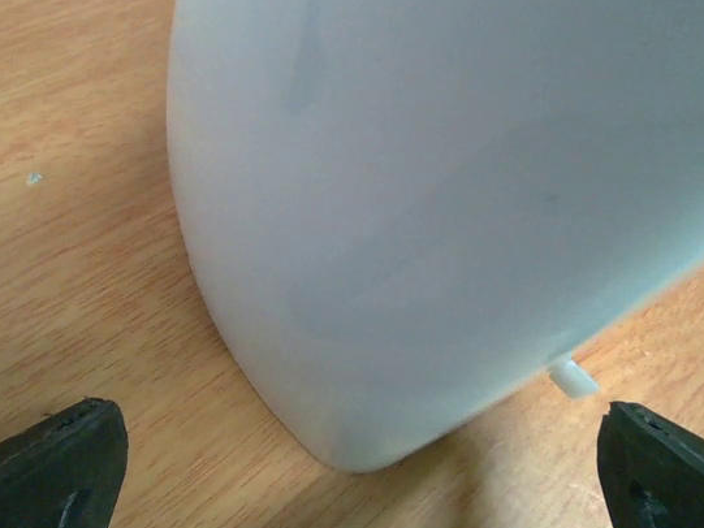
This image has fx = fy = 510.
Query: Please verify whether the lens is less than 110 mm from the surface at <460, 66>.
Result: yes
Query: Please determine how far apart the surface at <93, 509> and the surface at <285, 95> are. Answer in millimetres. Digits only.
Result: 76
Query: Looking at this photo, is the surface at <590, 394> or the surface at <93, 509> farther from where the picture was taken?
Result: surface at <590, 394>
